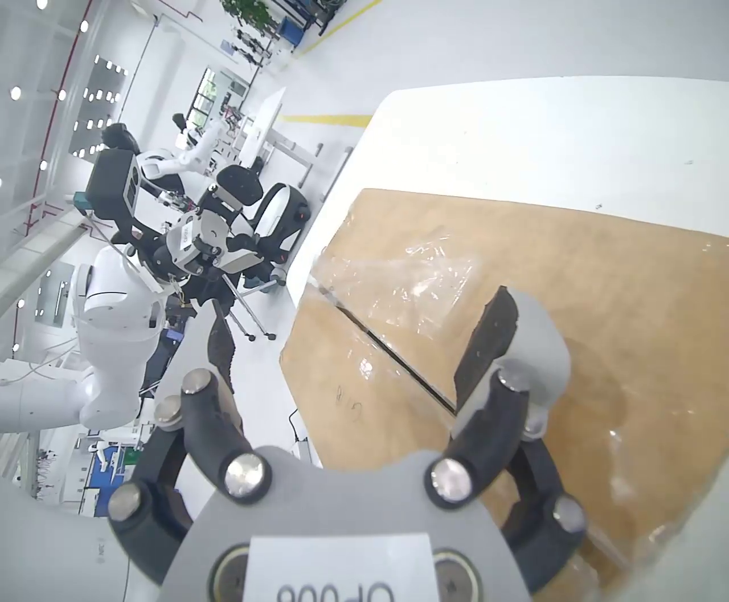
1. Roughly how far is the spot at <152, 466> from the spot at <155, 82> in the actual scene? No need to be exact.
750 centimeters
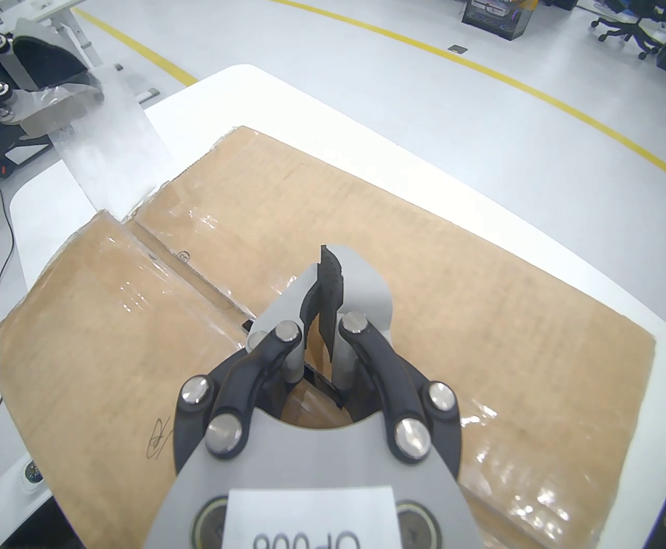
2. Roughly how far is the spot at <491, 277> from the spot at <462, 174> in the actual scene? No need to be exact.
129 centimeters
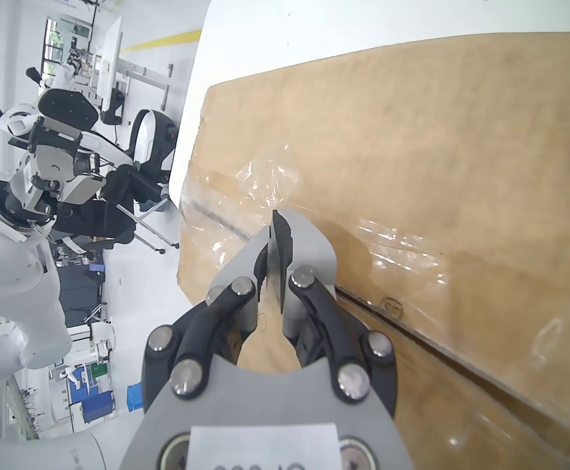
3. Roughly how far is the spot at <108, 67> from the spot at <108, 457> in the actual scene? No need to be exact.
217 centimeters
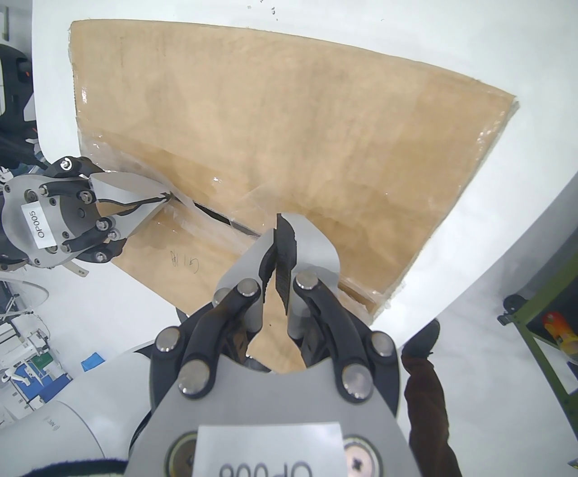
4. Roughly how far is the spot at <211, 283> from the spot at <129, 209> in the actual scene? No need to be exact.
9 centimeters
